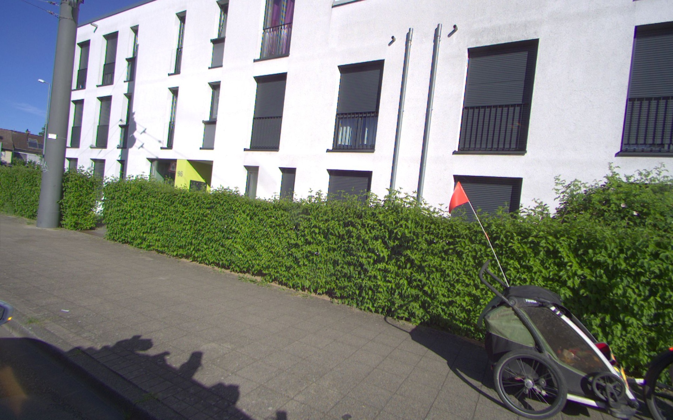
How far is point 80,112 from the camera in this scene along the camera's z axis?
58.0 ft

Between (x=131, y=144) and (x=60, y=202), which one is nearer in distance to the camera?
(x=60, y=202)

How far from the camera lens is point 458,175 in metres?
7.92

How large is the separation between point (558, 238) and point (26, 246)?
9.46 meters

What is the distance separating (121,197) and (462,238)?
26.6 ft

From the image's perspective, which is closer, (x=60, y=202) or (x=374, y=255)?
(x=374, y=255)

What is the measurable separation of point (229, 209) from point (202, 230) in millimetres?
875

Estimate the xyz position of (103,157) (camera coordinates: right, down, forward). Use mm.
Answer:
(-10811, -2734, 15924)

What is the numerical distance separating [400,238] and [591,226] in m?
2.21

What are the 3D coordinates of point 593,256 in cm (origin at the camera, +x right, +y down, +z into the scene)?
(272, 38, 369)

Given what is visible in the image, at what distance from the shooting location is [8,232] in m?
8.62

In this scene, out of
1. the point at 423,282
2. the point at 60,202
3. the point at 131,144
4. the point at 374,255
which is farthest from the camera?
the point at 131,144

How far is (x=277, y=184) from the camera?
35.1ft

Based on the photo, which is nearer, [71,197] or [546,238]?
[546,238]

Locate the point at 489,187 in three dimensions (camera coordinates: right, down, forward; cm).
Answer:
(339, -68, 777)

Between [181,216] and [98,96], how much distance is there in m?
13.3

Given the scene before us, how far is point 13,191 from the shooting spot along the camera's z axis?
1183 centimetres

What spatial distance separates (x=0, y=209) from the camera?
42.3ft

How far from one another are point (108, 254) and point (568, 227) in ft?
26.3

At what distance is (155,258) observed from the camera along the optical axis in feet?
24.1

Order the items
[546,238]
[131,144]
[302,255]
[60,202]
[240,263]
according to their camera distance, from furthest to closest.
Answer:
[131,144] > [60,202] > [240,263] > [302,255] > [546,238]

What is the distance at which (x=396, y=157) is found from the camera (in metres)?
8.61

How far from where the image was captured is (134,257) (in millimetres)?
7200
